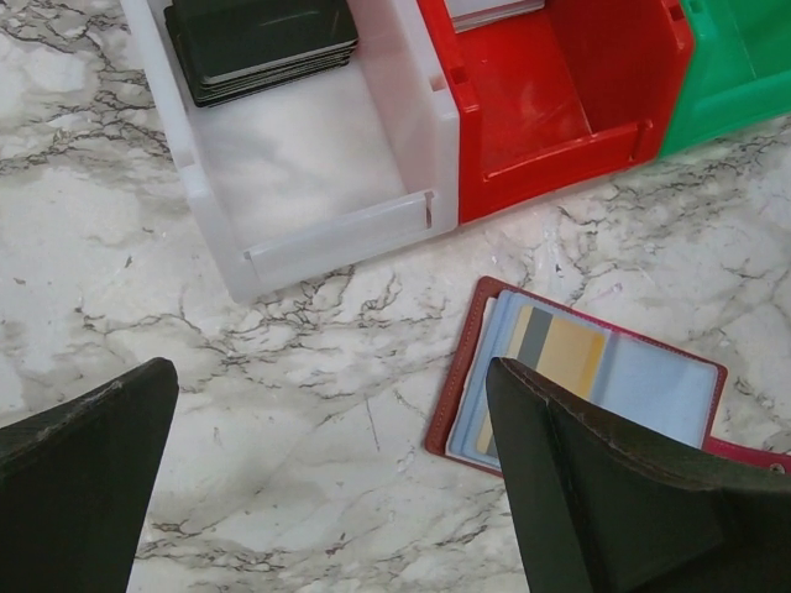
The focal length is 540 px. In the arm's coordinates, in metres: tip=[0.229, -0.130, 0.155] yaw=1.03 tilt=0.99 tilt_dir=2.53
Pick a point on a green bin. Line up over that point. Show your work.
Green bin: pixel (779, 46)
Going straight down, the gripper lands at: (313, 369)
Error right in the image ~ 0.274 m
Error up in the image ~ 0.192 m
Image right, in the arm's axes = (cos(yaw), sin(yaw)) = (cos(1.03), sin(1.03)) = (0.515, 0.857)
Image up, in the arm's axes = (-sin(yaw), cos(yaw)) = (-0.857, 0.515)
Move = error right * image right + error up * image up = 0.274 * (0.515, 0.857) + 0.192 * (-0.857, 0.515) = (-0.023, 0.334) m
Target = tip + move = (0.229, -0.130) + (-0.023, 0.334) = (0.206, 0.204) m
Distance to move = sqrt((-0.023)**2 + 0.334**2) = 0.335 m
Lined up before the move (within 0.02 m)? 0.335 >= 0.02, so no
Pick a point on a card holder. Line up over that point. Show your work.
Card holder: pixel (629, 367)
Going straight down, the gripper lands at: (313, 369)
Error right in the image ~ 0.180 m
Error up in the image ~ 0.001 m
Image right, in the arm's axes = (cos(yaw), sin(yaw)) = (cos(1.03), sin(1.03)) = (0.515, 0.857)
Image up, in the arm's axes = (-sin(yaw), cos(yaw)) = (-0.857, 0.515)
Move = error right * image right + error up * image up = 0.180 * (0.515, 0.857) + 0.001 * (-0.857, 0.515) = (0.092, 0.155) m
Target = tip + move = (0.229, -0.130) + (0.092, 0.155) = (0.321, 0.025) m
Distance to move = sqrt(0.092**2 + 0.155**2) = 0.180 m
Lined up before the move (within 0.02 m)? 0.180 >= 0.02, so no
